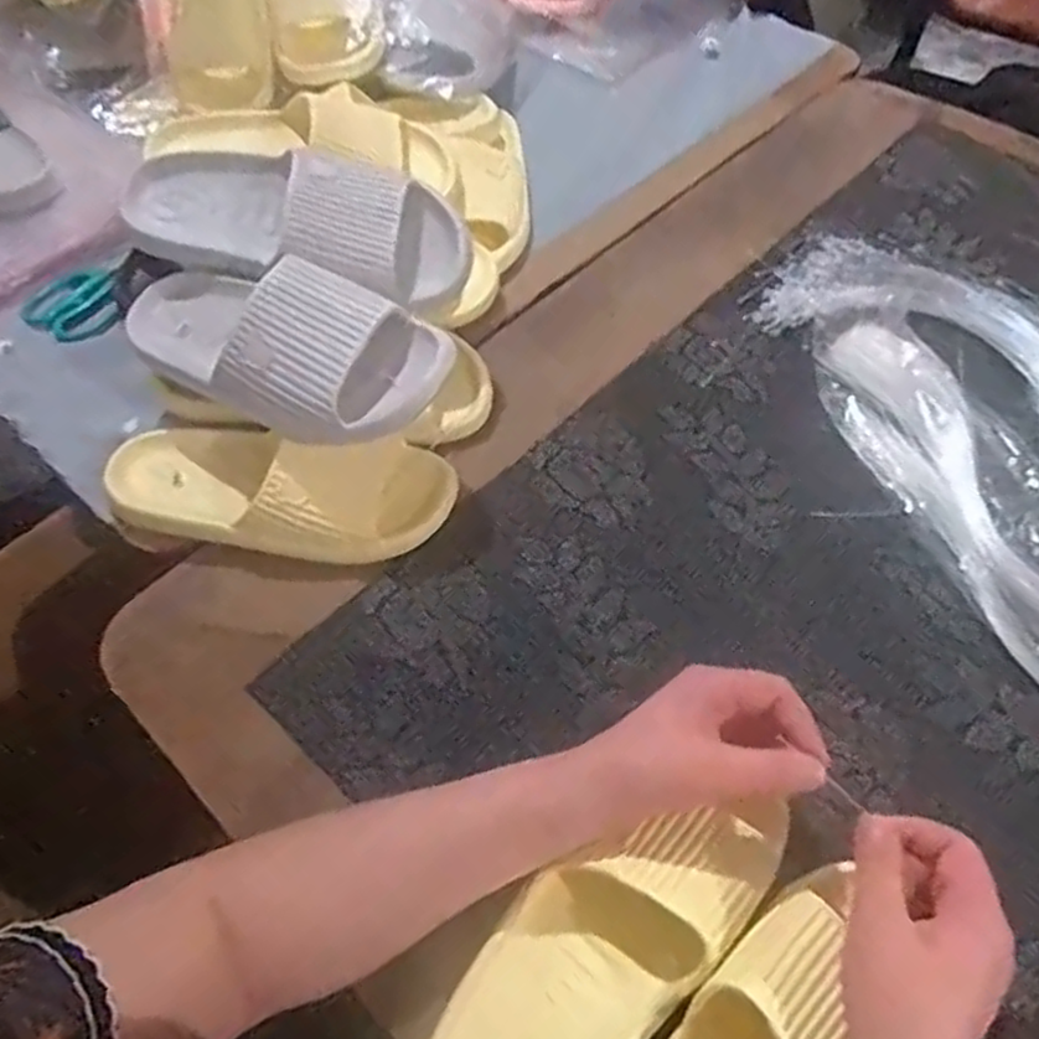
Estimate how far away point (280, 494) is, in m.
0.583
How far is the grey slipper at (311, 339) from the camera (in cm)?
58.1
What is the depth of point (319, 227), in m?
0.596
